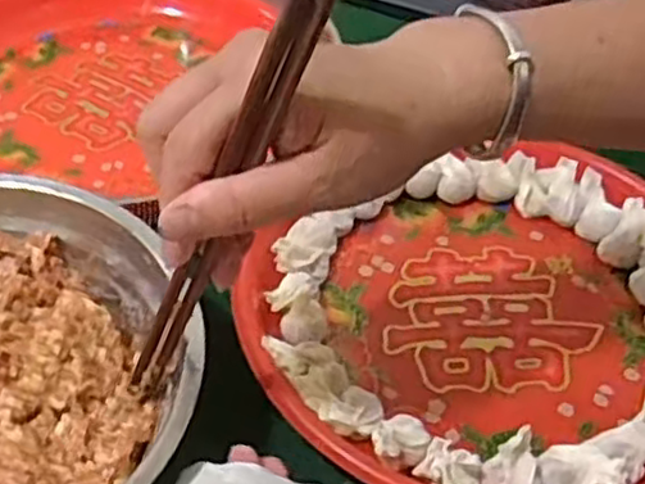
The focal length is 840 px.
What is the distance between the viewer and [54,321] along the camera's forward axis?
0.39 metres

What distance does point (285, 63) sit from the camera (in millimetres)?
276

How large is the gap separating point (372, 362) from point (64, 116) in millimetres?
290

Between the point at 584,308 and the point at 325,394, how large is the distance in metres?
0.18

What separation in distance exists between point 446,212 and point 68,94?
0.943 ft

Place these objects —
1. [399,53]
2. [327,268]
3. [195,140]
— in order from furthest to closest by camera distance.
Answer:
[327,268]
[399,53]
[195,140]

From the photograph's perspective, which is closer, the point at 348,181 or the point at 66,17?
the point at 348,181

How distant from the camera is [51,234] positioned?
45.1 centimetres

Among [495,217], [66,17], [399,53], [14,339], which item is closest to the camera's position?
[399,53]

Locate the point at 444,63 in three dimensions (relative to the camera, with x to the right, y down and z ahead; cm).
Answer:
(4.6, -6.7, 32.4)

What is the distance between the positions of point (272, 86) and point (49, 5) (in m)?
0.46

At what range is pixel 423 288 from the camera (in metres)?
0.52

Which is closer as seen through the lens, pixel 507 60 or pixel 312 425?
pixel 507 60

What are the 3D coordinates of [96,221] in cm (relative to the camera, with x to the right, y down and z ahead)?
(-12.0, -1.1, 44.3)

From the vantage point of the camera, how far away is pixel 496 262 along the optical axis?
53.4 centimetres

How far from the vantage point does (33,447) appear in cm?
36.7

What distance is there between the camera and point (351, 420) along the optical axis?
42.1 cm

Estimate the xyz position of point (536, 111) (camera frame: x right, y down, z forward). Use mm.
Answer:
(86, -53, 350)

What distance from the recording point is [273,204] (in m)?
0.30

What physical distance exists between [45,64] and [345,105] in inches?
16.43

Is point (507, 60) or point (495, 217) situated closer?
point (507, 60)

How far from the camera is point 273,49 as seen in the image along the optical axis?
27.1 centimetres

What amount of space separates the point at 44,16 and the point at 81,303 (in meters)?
0.35
